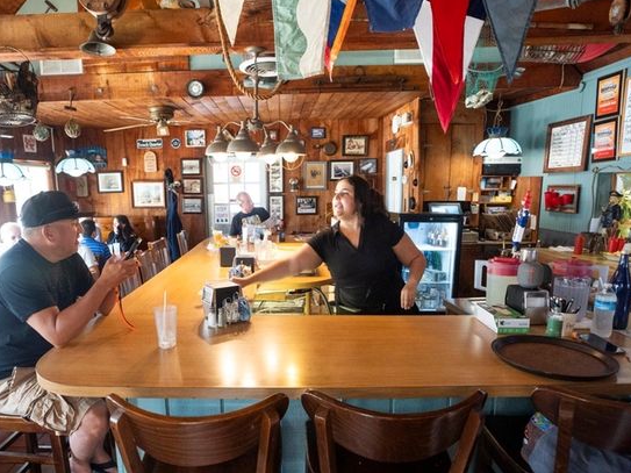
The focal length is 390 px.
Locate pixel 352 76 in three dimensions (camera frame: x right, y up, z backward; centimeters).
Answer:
(38, 171, -421)

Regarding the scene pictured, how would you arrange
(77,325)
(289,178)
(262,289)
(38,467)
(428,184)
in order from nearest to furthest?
(77,325) → (38,467) → (262,289) → (428,184) → (289,178)

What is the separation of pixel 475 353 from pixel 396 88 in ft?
11.6

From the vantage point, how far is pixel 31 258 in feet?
5.06

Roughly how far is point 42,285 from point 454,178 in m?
4.85

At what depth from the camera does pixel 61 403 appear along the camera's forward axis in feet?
4.78

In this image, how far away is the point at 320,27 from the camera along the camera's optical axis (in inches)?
59.3

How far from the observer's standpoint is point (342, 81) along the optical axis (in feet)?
13.8

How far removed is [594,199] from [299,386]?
423cm

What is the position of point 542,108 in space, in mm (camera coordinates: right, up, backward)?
(2652, 1512, -4925)

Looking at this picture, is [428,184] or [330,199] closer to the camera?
[428,184]

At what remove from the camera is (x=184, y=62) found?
4.03 meters

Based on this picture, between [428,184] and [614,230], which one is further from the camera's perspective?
[428,184]

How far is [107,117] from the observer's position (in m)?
5.38

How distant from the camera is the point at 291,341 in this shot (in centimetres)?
140

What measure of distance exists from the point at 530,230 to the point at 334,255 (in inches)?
141

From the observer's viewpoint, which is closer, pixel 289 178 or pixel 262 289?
pixel 262 289

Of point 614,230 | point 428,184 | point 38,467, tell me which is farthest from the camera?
point 428,184

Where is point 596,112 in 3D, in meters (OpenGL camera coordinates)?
(2.74, 1.22, -4.15)

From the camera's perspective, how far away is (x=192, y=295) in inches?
82.1

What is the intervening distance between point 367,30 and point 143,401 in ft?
7.91

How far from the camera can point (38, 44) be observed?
2308 mm

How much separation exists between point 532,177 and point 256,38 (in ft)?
13.4
